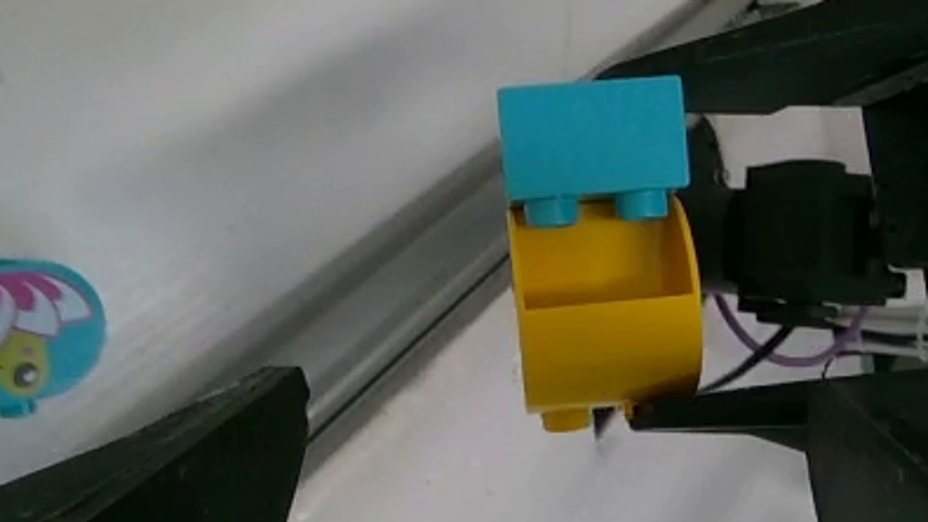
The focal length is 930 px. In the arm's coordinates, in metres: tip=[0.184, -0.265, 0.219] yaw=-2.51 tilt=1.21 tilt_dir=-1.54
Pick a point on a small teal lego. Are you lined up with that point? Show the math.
Small teal lego: pixel (579, 139)
Going straight down, the gripper lands at: (22, 345)
Offset right in the image ≈ 0.009 m
Offset up in the image ≈ 0.043 m
Image right, in the arm's axes = (cos(yaw), sin(yaw)) = (cos(-2.51), sin(-2.51)) = (-0.807, -0.590)
Image up, in the arm's axes = (-sin(yaw), cos(yaw)) = (0.590, -0.807)
Move = offset right × image right + offset up × image up = 0.009 × (-0.807, -0.590) + 0.043 × (0.590, -0.807) = (0.018, -0.040) m
Goal = tip + move = (0.184, -0.265) + (0.018, -0.040) = (0.202, -0.305) m
Length of the move = √(0.018² + (-0.040)²) = 0.044 m
Lined up (within 0.02 m)? 0.044 ≥ 0.02, so no
